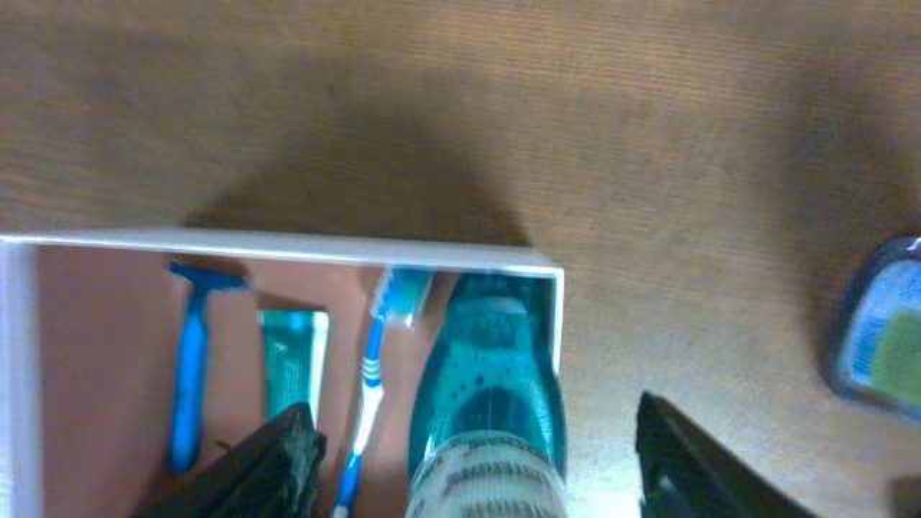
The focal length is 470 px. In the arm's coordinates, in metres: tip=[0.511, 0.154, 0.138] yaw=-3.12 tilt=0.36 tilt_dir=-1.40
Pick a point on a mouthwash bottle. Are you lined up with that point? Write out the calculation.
Mouthwash bottle: at (487, 432)
Going straight down, the gripper lands at: (455, 429)
Gap right in the image ≈ 0.006 m
Gap up in the image ≈ 0.002 m
Image right, in the arm's axes = (cos(yaw), sin(yaw)) = (cos(-3.12), sin(-3.12)) = (-1.000, -0.022)
Image up, in the arm's axes = (-sin(yaw), cos(yaw)) = (0.022, -1.000)
Move = gap right × image right + gap up × image up = 0.006 × (-1.000, -0.022) + 0.002 × (0.022, -1.000) = (-0.006, -0.002) m
New position = tip + move = (0.511, 0.154) + (-0.006, -0.002) = (0.505, 0.152) m
Length of the move = √((-0.006)² + (-0.002)²) = 0.006 m
Lined up (within 0.02 m)? 0.006 < 0.02, so yes
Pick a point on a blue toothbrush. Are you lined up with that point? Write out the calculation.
Blue toothbrush: at (405, 285)
Going straight down, the gripper lands at: (455, 429)
Gap right in the image ≈ -0.034 m
Gap up in the image ≈ 0.011 m
Image right, in the arm's axes = (cos(yaw), sin(yaw)) = (cos(-3.12), sin(-3.12)) = (-1.000, -0.022)
Image up, in the arm's axes = (-sin(yaw), cos(yaw)) = (0.022, -1.000)
Move = gap right × image right + gap up × image up = -0.034 × (-1.000, -0.022) + 0.011 × (0.022, -1.000) = (0.034, -0.010) m
New position = tip + move = (0.511, 0.154) + (0.034, -0.010) = (0.545, 0.144) m
Length of the move = √(0.034² + (-0.010)²) = 0.035 m
Lined up (within 0.02 m)? 0.035 ≥ 0.02, so no
